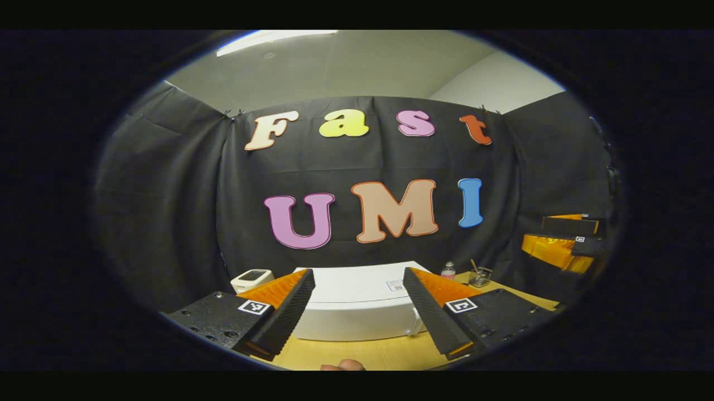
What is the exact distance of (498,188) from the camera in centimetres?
61.2

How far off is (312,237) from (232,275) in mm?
464

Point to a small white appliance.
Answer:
(252,277)

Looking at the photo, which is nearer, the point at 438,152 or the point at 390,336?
the point at 390,336

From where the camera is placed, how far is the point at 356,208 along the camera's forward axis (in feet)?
2.079

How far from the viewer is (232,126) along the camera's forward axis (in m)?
0.609

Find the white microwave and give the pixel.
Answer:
[357,312]

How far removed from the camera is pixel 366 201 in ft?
2.027

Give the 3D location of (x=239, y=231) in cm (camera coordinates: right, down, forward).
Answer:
(-48.3, 12.9, 60.8)

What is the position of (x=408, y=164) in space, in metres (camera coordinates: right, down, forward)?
(0.190, -0.171, 0.634)

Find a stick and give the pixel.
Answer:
(474, 264)

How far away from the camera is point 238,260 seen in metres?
0.602

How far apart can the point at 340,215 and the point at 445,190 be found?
0.421 meters

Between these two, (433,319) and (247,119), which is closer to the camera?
(433,319)

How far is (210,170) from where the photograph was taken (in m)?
0.578

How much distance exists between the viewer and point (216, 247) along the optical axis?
0.612 metres

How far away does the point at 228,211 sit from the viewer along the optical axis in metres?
0.610

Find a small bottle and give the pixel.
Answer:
(448,271)

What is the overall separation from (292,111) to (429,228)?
790 mm

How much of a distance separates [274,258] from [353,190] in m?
0.435

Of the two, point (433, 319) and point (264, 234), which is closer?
point (433, 319)
